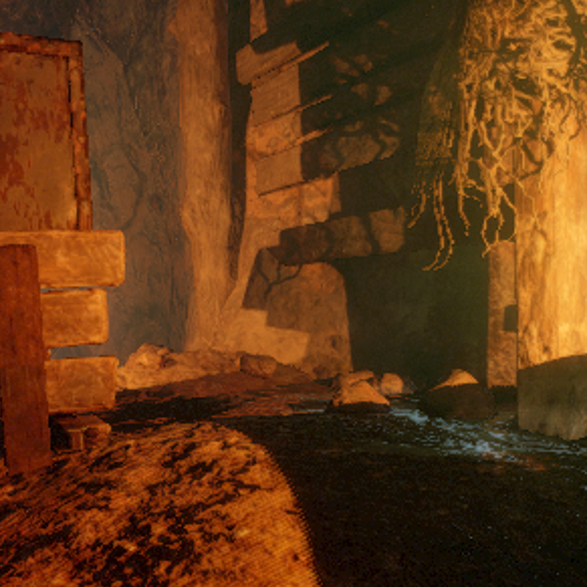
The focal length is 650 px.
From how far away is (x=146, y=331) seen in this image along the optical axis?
802 cm

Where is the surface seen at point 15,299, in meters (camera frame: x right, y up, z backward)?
(-0.93, -0.02, -2.04)

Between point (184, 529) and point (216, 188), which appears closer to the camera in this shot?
point (184, 529)

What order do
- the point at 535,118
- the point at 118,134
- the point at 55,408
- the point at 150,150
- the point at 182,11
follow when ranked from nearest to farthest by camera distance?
the point at 55,408 < the point at 535,118 < the point at 182,11 < the point at 150,150 < the point at 118,134

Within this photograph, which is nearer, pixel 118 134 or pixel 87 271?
pixel 87 271

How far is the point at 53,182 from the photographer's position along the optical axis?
2266mm

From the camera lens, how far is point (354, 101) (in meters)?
4.01

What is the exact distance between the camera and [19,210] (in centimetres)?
219

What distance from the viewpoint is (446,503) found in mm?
1645

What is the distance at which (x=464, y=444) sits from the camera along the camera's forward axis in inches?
91.6

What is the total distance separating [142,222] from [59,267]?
5470 millimetres

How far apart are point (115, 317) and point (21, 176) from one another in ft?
21.0

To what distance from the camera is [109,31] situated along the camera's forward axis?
6.82m

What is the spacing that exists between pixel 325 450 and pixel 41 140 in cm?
145

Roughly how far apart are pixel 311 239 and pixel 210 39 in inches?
66.8

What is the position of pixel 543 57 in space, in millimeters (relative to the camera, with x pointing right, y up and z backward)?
(891, 853, -2702)

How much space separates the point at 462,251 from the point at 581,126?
121cm

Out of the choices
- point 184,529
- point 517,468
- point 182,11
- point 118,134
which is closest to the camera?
point 184,529

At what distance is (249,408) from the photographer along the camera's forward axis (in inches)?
134

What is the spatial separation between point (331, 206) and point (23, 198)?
259cm

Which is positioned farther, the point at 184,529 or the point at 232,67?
the point at 232,67

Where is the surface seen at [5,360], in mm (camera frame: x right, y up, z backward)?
(-968, -221, -2025)

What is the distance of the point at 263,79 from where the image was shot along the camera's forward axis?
491cm
